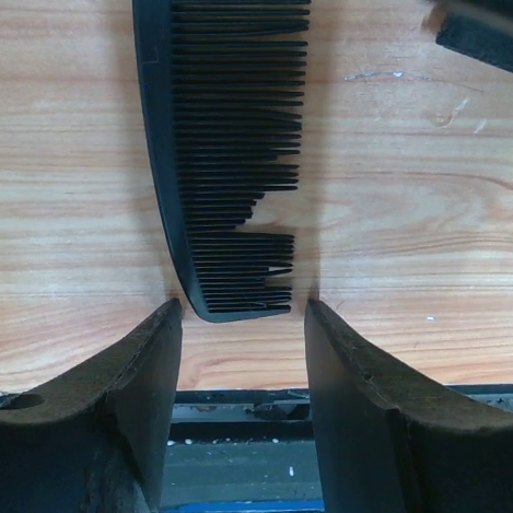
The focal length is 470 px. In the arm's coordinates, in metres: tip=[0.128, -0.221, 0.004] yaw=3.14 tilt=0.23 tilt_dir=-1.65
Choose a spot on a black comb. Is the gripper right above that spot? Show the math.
Black comb: at (220, 53)
Going straight down, the gripper lands at: (242, 310)
Error right in the image ≈ -0.006 m
Error up in the image ≈ 0.078 m
Image right, in the arm's axes = (cos(yaw), sin(yaw)) = (cos(3.14), sin(3.14)) = (-1.000, 0.002)
Image up, in the arm's axes = (-sin(yaw), cos(yaw)) = (-0.002, -1.000)
Move = error right × image right + error up × image up = -0.006 × (-1.000, 0.002) + 0.078 × (-0.002, -1.000) = (0.006, -0.078) m
Target = tip + move = (0.128, -0.221) + (0.006, -0.078) = (0.134, -0.299) m
Length of the move = √(0.006² + (-0.078)²) = 0.078 m
Lined up (within 0.02 m)? 0.078 ≥ 0.02, so no
